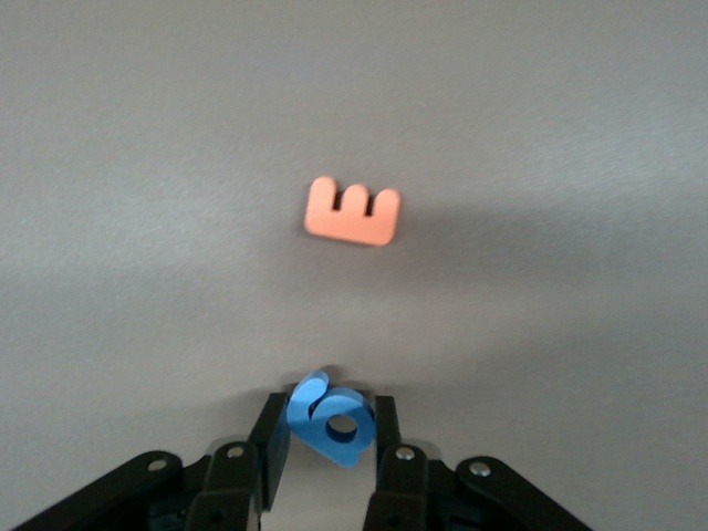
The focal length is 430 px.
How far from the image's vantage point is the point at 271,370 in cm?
16.7

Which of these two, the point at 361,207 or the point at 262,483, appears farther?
the point at 361,207

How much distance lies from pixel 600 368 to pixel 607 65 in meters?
0.115

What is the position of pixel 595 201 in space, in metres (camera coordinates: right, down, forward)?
(0.091, -0.026, 0.162)

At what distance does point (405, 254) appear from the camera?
0.535ft

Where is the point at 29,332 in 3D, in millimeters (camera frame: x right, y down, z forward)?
(-128, 24, 165)

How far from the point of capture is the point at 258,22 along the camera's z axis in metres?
0.156

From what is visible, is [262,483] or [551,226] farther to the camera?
[551,226]

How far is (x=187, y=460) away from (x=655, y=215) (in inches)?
8.12

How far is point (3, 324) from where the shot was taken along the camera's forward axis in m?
0.165

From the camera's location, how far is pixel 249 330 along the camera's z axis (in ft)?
0.543

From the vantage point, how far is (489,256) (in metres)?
0.163

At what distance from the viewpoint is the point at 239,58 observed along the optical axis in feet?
0.516

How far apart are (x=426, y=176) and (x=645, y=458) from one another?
14.3cm

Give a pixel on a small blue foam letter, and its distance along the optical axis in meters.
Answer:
(329,419), 0.166 meters

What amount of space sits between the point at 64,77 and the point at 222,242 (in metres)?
0.084

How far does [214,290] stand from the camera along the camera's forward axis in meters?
0.164
